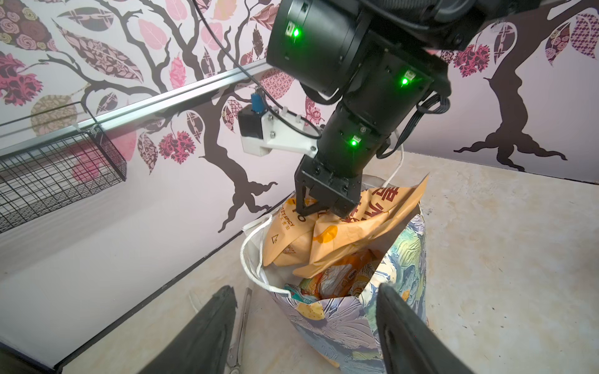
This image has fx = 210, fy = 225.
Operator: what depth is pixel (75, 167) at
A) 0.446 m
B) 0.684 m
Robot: A
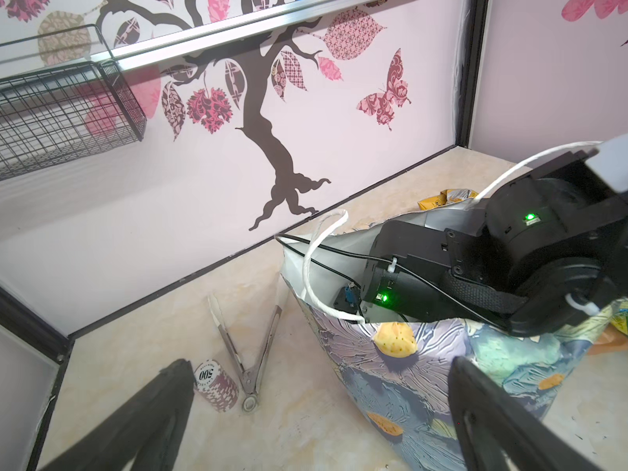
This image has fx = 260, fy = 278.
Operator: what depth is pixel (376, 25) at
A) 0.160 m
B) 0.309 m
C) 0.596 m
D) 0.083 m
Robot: C
